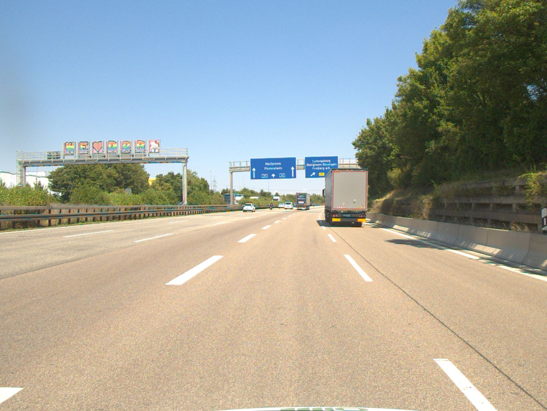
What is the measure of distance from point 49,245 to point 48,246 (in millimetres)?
954

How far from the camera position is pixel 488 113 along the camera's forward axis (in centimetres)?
2502

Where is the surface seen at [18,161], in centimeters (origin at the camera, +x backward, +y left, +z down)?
(-7267, 3290, -543)

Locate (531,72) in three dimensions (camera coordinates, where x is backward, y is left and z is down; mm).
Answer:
(-18662, -8894, -4359)

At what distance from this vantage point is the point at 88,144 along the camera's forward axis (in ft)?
244

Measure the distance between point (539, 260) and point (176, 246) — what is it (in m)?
11.8

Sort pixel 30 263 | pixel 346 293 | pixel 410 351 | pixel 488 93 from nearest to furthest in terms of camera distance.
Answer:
pixel 410 351, pixel 346 293, pixel 30 263, pixel 488 93

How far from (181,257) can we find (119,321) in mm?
8740

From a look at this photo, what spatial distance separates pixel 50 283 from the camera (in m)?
10.5

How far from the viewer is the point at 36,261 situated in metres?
14.3

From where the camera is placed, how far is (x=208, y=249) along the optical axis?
61.3 ft

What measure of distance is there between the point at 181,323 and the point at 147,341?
1021 millimetres

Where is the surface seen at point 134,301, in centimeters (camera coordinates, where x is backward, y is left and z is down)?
(-876, 218, 143)

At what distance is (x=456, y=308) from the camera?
27.3 feet

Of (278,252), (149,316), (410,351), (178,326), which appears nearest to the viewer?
(410,351)

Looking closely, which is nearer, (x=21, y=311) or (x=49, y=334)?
(x=49, y=334)

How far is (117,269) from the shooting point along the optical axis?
43.0 ft

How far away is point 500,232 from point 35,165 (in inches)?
2709

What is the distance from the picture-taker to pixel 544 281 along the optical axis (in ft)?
37.6

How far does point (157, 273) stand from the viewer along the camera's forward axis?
1226 cm

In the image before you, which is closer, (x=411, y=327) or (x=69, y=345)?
(x=69, y=345)

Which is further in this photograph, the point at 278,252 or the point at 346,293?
the point at 278,252

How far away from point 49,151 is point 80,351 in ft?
245
